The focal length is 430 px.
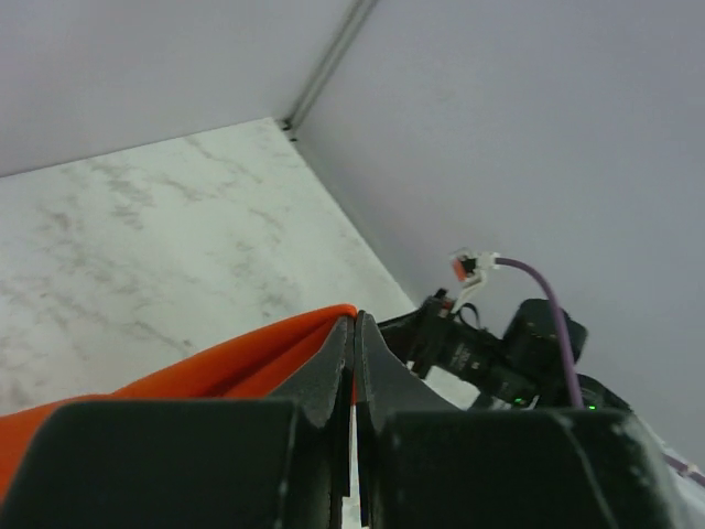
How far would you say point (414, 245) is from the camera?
88.9 centimetres

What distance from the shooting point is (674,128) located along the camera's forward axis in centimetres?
55.6

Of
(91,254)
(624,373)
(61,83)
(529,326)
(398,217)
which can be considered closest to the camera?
(529,326)

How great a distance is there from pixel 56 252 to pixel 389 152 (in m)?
0.570

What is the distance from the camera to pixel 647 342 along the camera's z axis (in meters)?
0.684

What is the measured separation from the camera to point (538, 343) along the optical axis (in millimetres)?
410

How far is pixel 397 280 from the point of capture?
0.881 m

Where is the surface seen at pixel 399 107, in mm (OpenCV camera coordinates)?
(73, -289, 785)

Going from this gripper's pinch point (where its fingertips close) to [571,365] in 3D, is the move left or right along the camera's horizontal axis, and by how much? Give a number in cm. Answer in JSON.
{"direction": "right", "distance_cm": 19.8}

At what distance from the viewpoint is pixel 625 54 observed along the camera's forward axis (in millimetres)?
556

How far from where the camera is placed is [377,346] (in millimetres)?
107

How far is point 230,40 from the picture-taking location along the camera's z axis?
62.1 cm

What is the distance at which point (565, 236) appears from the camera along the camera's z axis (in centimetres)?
69.6

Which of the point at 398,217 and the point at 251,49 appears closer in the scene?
the point at 251,49

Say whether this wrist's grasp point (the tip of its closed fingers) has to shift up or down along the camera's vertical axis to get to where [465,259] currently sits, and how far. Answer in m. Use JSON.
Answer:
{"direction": "up", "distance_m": 0.026}

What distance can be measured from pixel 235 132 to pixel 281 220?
200mm

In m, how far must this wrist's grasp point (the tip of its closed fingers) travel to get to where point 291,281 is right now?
0.594

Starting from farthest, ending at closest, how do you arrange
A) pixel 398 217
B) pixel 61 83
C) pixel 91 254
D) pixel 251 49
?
pixel 398 217 → pixel 251 49 → pixel 91 254 → pixel 61 83

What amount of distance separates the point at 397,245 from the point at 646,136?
47.6cm

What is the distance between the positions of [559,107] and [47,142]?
71.2 centimetres

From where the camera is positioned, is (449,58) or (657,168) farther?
(449,58)

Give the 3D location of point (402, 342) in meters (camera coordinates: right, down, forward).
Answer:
(0.047, 0.082, 0.466)

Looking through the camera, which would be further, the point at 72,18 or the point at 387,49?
the point at 387,49

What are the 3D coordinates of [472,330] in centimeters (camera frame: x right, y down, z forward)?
(12.1, 6.8, 46.1)

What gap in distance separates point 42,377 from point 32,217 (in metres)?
0.214

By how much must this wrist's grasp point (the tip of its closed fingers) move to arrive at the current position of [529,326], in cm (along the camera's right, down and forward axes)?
(16.4, 3.9, 26.2)

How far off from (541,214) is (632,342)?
0.257 m
